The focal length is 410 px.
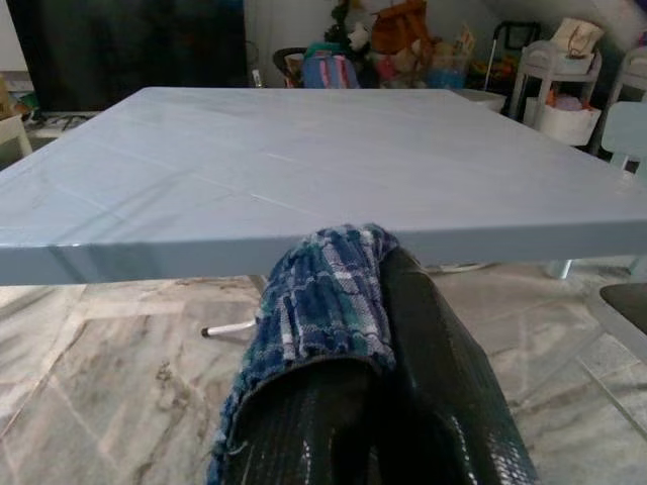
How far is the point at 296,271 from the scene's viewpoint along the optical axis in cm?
7.6

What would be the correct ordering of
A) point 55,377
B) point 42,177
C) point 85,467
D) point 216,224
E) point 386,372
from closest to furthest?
point 386,372 → point 216,224 → point 42,177 → point 85,467 → point 55,377

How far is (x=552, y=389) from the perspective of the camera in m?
1.093

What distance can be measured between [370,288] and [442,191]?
386 mm

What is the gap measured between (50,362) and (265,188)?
1.053m

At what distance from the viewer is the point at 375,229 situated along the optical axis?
8.8cm

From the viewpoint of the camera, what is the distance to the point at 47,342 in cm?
118.8

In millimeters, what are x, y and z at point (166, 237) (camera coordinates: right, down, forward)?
(-130, -1, 339)

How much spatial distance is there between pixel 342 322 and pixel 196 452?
3.343 feet

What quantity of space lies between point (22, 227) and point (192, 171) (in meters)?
0.179

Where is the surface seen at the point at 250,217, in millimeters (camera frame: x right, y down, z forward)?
(-66, -19, 373)

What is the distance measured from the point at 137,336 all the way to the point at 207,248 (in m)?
1.029

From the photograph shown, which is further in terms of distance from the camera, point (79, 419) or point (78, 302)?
point (78, 302)

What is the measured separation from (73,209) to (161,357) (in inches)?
34.39

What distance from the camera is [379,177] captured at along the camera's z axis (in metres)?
0.467

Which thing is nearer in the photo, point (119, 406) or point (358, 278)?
point (358, 278)

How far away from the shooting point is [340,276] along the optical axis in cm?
7.1

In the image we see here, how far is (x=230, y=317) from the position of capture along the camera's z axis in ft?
4.285

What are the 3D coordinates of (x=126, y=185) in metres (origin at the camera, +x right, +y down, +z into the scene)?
(-0.212, -0.058, 0.442)

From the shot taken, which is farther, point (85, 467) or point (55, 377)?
point (55, 377)

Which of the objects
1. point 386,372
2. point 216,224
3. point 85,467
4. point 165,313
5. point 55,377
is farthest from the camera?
point 165,313

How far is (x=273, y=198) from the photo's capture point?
41.0 centimetres

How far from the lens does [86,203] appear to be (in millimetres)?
400
